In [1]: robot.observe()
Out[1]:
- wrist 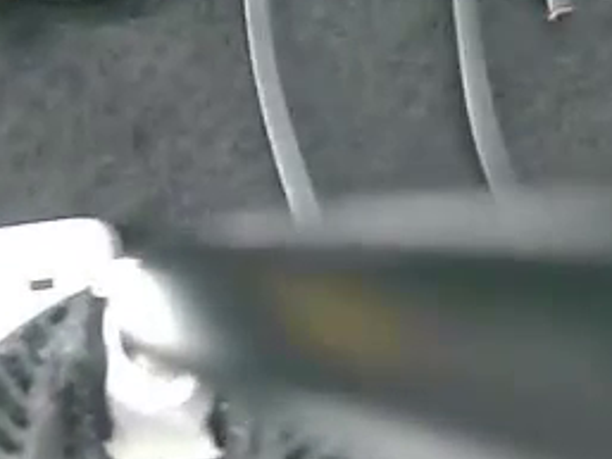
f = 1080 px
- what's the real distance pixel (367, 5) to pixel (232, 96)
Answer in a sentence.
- The Euclidean distance from pixel (367, 5) to pixel (232, 96) measures 2.7 cm.
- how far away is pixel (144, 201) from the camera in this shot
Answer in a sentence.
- Pixel (144, 201) has a depth from the camera of 17.4 cm.
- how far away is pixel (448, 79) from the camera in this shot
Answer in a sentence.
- The picture puts pixel (448, 79) at a depth of 17.9 cm.
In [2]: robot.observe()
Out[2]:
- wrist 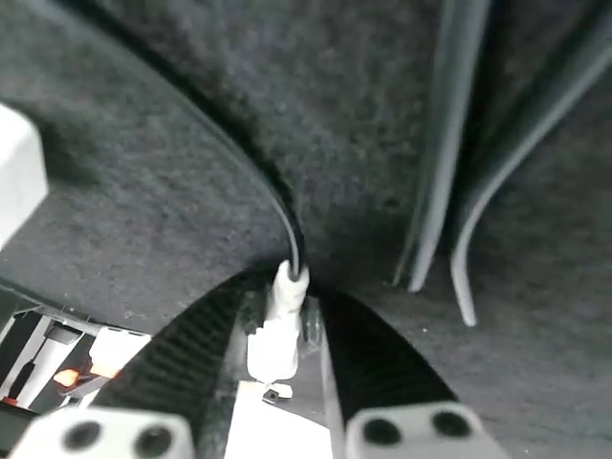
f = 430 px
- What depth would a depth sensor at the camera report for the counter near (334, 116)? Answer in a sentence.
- In this image, the depth of the counter near (334, 116) is roughly 6.3 cm.
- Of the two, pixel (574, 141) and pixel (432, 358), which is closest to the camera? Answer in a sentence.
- In this photo, of pixel (574, 141) and pixel (432, 358), the one closer to the camera is pixel (574, 141).
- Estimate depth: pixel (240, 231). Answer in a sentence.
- Pixel (240, 231) appears at a camera distance of 10.5 cm.
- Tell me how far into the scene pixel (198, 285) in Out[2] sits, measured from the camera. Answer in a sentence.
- Pixel (198, 285) in Out[2] is at a depth of 15.1 cm.
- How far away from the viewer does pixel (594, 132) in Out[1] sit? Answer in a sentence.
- The depth of pixel (594, 132) in Out[1] is 17.9 cm.
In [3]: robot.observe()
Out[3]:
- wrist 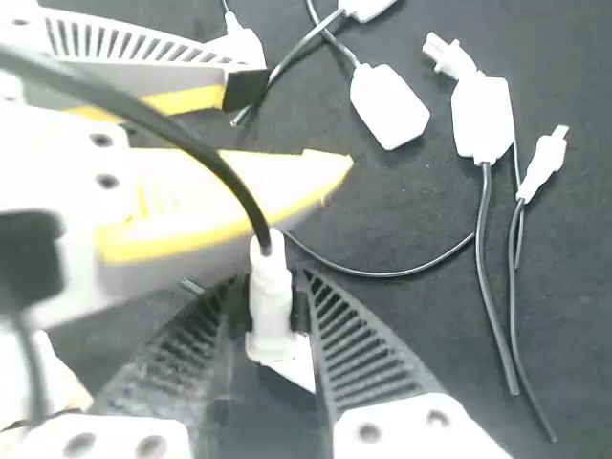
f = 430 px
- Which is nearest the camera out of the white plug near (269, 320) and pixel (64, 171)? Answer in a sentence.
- Of the white plug near (269, 320) and pixel (64, 171), the shallower in depth is pixel (64, 171).
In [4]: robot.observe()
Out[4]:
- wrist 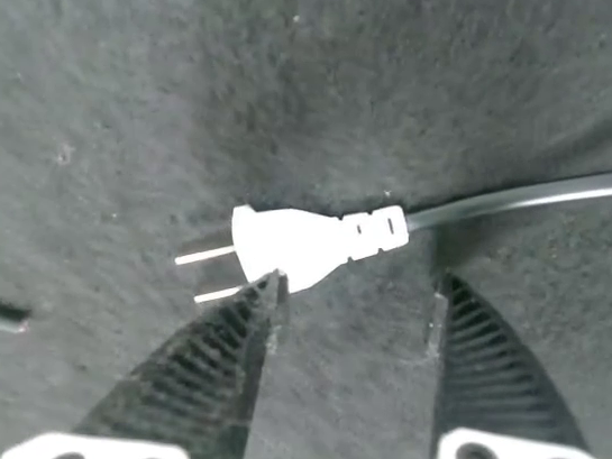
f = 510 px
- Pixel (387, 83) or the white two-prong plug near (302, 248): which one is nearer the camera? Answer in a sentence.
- Pixel (387, 83) and the white two-prong plug near (302, 248) differ in depth, and the closer of them is pixel (387, 83).
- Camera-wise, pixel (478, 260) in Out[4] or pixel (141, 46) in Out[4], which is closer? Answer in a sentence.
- The nearer to the camera, of pixel (478, 260) in Out[4] and pixel (141, 46) in Out[4], is pixel (141, 46) in Out[4].
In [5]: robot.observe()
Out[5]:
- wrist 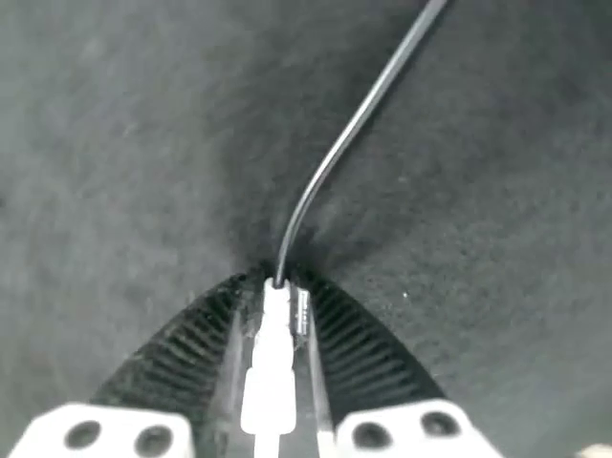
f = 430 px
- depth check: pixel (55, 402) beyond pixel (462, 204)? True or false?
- true
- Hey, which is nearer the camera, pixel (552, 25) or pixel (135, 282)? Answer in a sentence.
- Of pixel (552, 25) and pixel (135, 282), nearest the camera position is pixel (552, 25).
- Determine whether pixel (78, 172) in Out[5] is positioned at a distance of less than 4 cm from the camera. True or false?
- false
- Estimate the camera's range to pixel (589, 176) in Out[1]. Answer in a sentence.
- From the lens, pixel (589, 176) in Out[1] is about 17.8 cm away.
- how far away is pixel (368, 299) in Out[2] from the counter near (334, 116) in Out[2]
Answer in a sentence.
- distance from the counter near (334, 116) in Out[2] to pixel (368, 299) in Out[2] is roughly 6.3 cm
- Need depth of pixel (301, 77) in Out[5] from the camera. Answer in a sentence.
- Pixel (301, 77) in Out[5] sits 9.1 cm from the camera.
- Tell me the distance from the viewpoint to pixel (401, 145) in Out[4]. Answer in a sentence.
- Relative to the camera, pixel (401, 145) in Out[4] sits at a depth of 10.4 cm.
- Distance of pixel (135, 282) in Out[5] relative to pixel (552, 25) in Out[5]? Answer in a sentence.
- The real-world distance between pixel (552, 25) in Out[5] and pixel (135, 282) in Out[5] is approximately 11.8 cm.
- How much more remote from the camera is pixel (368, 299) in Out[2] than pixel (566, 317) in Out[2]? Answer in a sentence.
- Relative to the camera, pixel (368, 299) in Out[2] is deeper than pixel (566, 317) in Out[2] by 2.3 cm.
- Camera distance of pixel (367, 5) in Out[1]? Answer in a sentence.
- Pixel (367, 5) in Out[1] lies at roughly 17.8 cm from the camera.
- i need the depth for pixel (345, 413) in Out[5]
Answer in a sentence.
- Pixel (345, 413) in Out[5] has a depth from the camera of 8.2 cm.
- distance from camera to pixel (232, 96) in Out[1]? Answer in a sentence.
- By my estimate, pixel (232, 96) in Out[1] is 17.6 cm from the camera.
